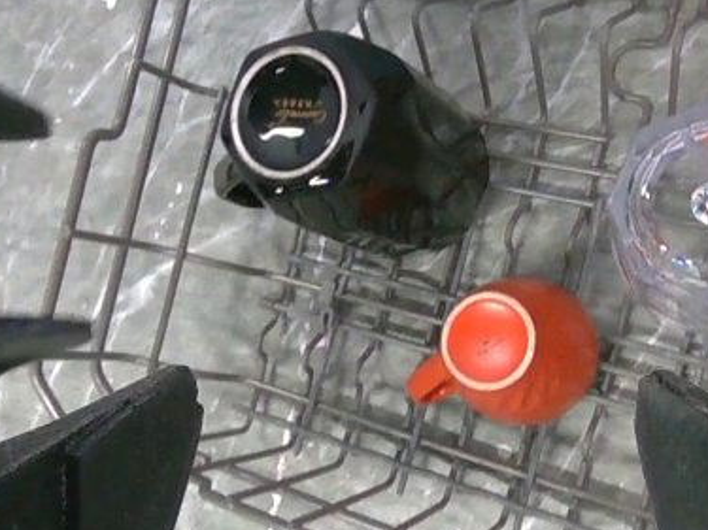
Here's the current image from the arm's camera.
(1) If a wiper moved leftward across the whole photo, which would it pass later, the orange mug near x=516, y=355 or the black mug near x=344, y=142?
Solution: The black mug.
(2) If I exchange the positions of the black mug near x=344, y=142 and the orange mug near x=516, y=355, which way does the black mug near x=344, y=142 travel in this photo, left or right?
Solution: Right.
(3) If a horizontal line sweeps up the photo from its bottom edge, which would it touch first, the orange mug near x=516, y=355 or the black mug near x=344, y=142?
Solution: The orange mug.
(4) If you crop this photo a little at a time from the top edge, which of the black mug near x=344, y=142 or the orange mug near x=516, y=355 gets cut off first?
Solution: The black mug.
